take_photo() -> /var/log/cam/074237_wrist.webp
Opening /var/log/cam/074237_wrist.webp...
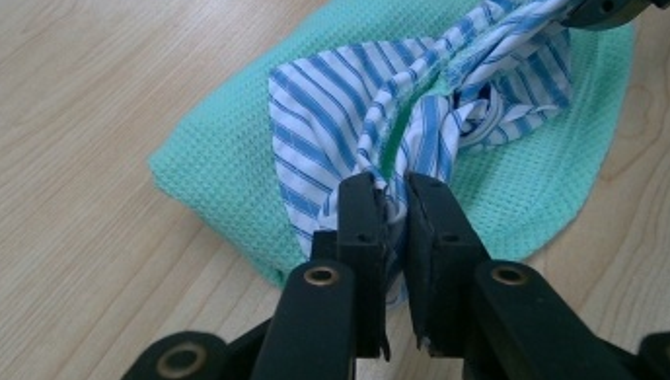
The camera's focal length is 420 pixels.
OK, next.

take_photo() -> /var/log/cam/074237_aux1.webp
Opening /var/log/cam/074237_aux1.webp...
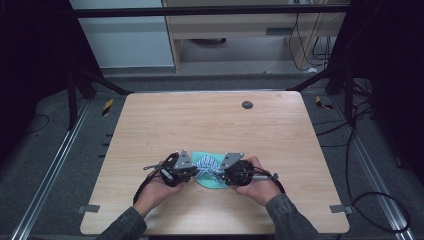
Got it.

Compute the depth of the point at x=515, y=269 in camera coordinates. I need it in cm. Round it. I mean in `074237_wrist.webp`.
7
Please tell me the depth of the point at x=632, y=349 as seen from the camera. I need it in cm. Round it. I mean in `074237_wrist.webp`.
12
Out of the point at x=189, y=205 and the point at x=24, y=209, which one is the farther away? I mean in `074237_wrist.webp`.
point at x=24, y=209
